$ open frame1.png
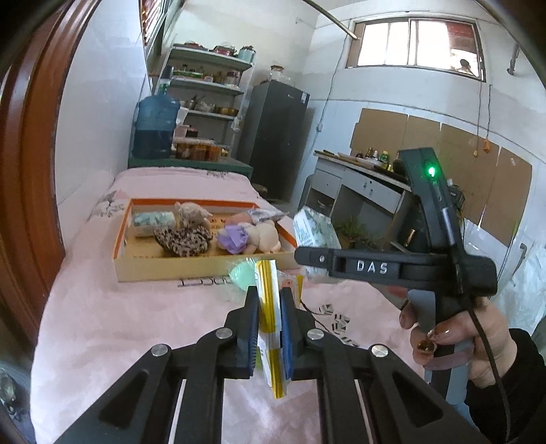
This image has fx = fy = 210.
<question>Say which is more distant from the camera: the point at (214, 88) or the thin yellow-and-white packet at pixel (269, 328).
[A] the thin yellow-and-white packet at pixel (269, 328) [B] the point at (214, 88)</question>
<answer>[B]</answer>
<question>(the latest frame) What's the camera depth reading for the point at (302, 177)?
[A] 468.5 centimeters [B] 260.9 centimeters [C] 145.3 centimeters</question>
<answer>[B]</answer>
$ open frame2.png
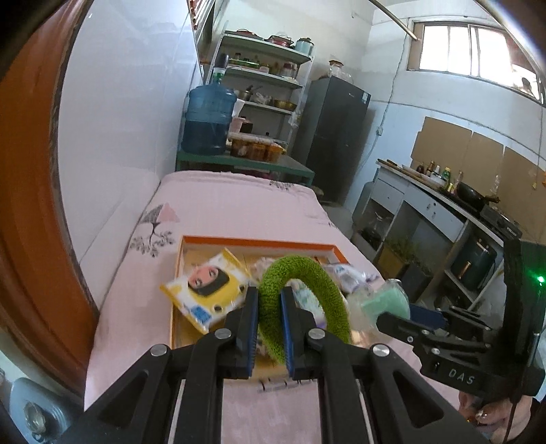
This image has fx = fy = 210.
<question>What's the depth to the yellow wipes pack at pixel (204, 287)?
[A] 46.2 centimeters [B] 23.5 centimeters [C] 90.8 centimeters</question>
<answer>[B]</answer>
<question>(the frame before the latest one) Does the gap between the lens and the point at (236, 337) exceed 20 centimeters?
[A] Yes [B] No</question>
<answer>[B]</answer>
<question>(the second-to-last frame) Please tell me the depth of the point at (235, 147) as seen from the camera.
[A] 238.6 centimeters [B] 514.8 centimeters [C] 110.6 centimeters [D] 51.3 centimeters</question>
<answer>[A]</answer>
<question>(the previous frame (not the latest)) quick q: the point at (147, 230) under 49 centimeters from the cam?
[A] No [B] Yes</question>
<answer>[B]</answer>
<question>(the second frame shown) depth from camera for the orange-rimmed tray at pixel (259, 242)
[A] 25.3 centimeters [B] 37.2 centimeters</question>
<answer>[B]</answer>
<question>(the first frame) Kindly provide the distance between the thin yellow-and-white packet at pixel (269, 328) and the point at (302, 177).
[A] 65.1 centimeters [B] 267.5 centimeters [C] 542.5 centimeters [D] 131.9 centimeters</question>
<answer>[B]</answer>
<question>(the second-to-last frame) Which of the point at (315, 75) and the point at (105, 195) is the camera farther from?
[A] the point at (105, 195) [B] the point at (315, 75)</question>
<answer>[B]</answer>
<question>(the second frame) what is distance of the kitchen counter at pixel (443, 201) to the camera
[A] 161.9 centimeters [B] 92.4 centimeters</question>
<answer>[B]</answer>
